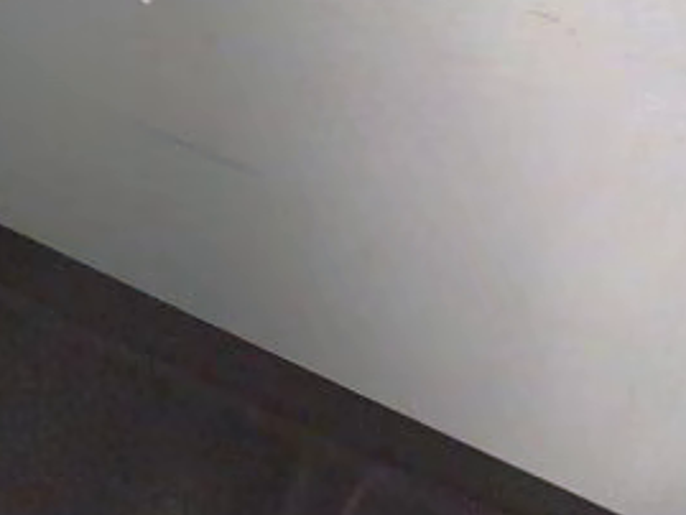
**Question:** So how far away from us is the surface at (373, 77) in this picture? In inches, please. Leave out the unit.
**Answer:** 26.9

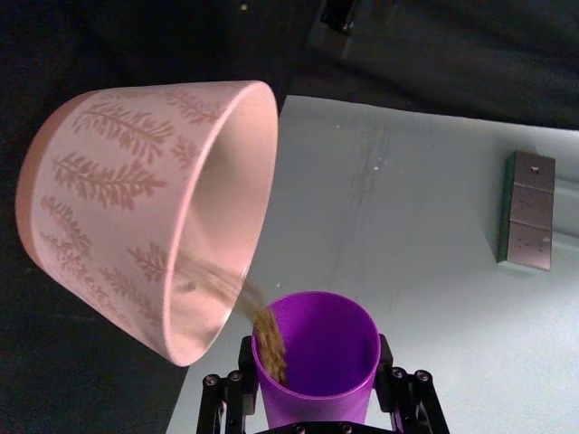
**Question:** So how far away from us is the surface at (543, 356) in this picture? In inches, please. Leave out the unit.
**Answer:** 26.9

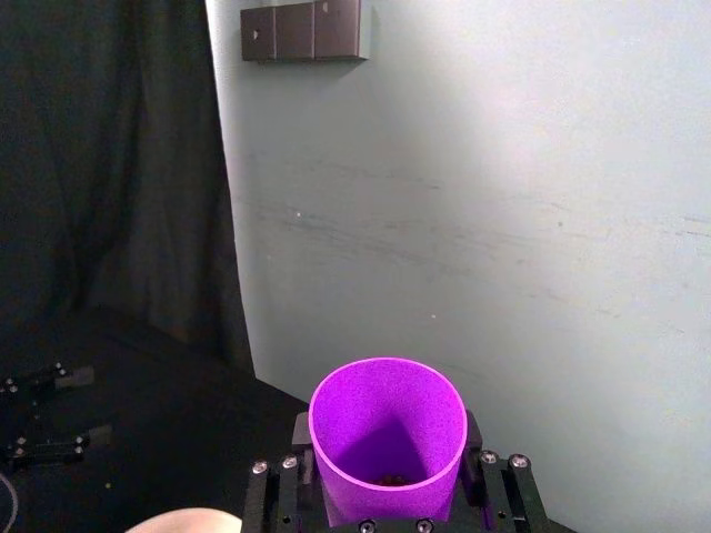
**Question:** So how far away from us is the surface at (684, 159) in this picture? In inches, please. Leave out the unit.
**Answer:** 21.5

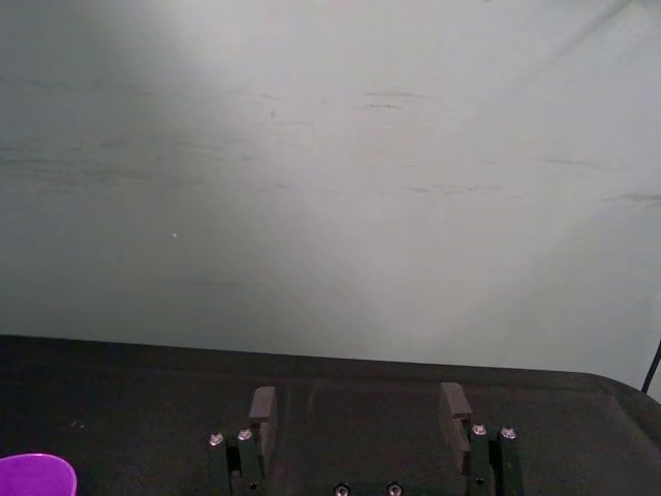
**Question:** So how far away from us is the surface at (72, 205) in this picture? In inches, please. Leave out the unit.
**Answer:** 28.0

